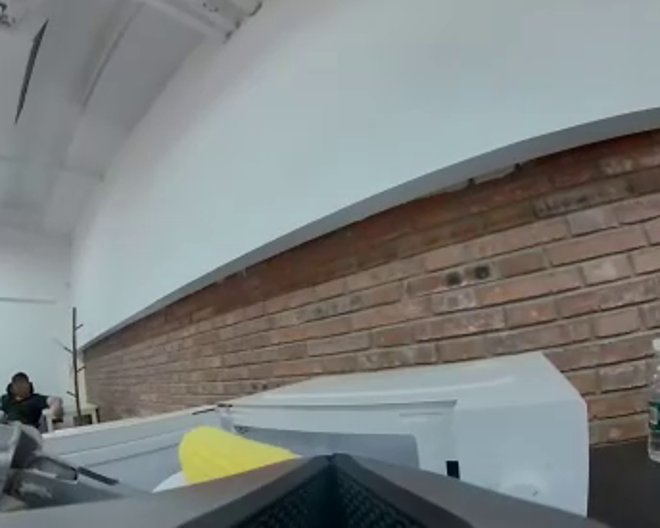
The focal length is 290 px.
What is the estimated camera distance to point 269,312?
1.05 m

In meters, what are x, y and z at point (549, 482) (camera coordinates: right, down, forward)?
(0.152, 0.144, 0.132)

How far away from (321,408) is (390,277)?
551 millimetres

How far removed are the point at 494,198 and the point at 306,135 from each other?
58.0cm

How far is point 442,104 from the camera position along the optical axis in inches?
25.83

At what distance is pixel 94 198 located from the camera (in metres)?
2.71

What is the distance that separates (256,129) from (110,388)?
2676 millimetres

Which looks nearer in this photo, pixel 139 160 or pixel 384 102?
pixel 384 102

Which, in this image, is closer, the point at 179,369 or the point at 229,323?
the point at 229,323

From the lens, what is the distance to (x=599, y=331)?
0.48 meters

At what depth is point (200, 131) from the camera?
1337 mm

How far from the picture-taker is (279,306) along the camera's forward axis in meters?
1.03

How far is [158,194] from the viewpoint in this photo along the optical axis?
1.53 metres

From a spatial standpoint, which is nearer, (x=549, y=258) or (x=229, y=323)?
(x=549, y=258)

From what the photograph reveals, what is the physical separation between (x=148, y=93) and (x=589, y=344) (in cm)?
287.6

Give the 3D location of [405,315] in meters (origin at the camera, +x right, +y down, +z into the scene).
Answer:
(0.204, 0.136, 0.752)

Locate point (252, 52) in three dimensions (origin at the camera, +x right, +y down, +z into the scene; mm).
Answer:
(-353, -978, 1205)

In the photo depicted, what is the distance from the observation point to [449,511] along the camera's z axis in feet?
0.18

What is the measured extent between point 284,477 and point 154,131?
2295 mm

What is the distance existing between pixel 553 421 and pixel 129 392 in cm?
258.7

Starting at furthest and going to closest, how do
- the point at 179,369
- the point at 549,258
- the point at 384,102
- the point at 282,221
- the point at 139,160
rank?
the point at 139,160, the point at 179,369, the point at 282,221, the point at 384,102, the point at 549,258

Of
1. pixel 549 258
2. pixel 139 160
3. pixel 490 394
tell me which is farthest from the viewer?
pixel 139 160

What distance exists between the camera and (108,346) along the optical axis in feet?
7.46
